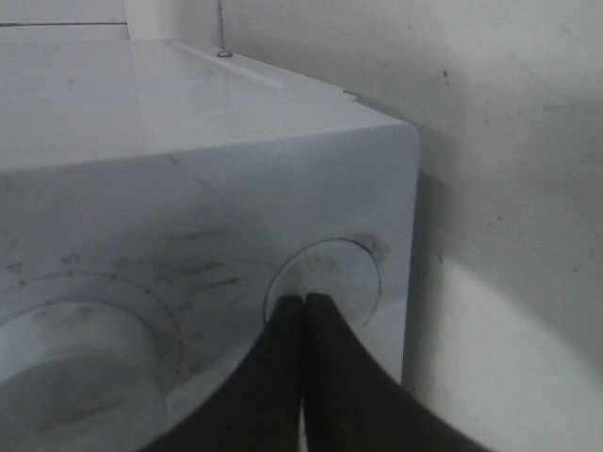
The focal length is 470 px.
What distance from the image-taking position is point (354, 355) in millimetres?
87

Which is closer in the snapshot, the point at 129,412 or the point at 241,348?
the point at 129,412

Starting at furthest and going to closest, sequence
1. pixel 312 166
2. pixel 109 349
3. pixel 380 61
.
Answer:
pixel 380 61 > pixel 312 166 > pixel 109 349

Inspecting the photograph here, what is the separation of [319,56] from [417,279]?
0.10m

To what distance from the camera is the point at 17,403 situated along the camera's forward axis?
8.5 centimetres

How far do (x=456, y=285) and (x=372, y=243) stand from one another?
0.121 feet

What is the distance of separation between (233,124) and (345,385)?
68 mm

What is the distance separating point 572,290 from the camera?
0.11 metres

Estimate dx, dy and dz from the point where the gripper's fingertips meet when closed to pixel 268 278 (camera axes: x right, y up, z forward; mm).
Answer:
(-8, 14, -3)

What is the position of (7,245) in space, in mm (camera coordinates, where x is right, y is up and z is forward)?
(-55, -7, 89)

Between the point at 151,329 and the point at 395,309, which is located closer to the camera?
the point at 151,329

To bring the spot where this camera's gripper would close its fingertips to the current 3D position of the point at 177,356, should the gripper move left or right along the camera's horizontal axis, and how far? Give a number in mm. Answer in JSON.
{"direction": "left", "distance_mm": 30}

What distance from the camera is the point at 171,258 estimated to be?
104mm

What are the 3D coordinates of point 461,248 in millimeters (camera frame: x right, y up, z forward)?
(48, -12, 142)

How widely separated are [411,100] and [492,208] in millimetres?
45

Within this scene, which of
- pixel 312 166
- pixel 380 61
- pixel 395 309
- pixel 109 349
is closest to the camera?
pixel 109 349

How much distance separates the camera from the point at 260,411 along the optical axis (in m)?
0.07

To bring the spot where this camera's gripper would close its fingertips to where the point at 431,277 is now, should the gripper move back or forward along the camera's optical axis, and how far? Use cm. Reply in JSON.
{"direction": "forward", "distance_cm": 3.7}

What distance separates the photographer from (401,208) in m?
0.13

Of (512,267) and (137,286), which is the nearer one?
(137,286)

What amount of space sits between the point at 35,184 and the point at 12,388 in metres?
0.04

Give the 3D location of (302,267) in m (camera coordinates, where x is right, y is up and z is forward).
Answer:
(0.000, -0.015, 0.120)

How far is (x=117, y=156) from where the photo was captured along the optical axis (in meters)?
0.09

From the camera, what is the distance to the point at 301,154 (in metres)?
0.11

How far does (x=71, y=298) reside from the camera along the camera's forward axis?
3.84 inches

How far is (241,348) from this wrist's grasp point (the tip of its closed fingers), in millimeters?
16

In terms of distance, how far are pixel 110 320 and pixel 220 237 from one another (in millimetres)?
28
